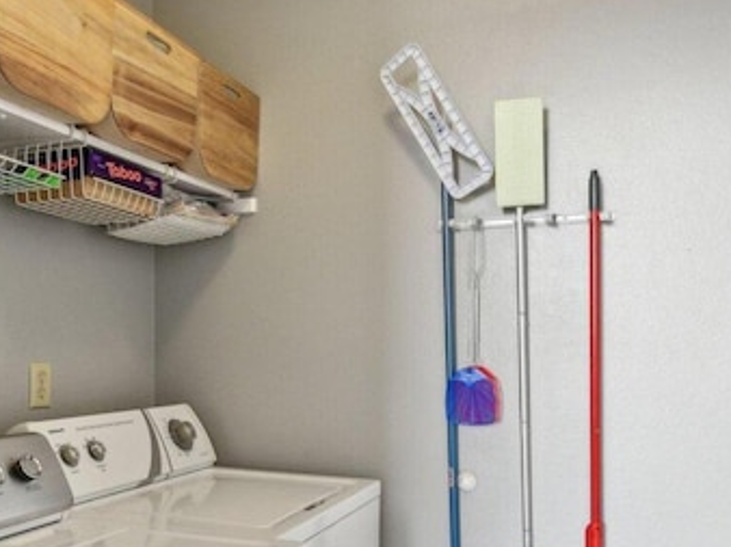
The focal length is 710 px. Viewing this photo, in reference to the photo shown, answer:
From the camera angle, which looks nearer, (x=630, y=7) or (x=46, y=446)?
(x=46, y=446)

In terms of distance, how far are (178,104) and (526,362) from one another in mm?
1107

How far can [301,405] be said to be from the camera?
2072 mm

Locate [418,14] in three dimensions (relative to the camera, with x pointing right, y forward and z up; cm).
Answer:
(14, 211, 72)

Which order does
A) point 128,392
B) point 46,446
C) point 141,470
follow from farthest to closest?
point 128,392
point 141,470
point 46,446

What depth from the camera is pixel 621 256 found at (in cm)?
186

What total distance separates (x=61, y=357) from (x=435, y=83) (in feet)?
4.08

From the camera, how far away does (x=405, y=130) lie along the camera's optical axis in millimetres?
2064

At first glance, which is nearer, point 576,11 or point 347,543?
point 347,543

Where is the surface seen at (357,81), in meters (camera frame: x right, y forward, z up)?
(-0.03, 2.14, 0.55)

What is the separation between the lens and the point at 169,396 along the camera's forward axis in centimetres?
222

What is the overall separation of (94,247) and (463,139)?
108 cm

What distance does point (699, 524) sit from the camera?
5.68 feet

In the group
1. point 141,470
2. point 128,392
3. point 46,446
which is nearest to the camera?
point 46,446

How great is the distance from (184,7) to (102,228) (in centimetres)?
80

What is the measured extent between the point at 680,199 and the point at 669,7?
484mm

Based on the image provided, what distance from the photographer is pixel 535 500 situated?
183cm

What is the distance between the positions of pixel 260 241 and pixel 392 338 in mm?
518

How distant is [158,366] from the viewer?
2243 millimetres

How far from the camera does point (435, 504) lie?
1914 mm

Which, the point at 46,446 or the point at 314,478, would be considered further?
the point at 314,478

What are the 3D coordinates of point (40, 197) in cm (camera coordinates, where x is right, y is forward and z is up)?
(-75, 160, 17)

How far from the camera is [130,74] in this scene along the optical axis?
5.36 feet
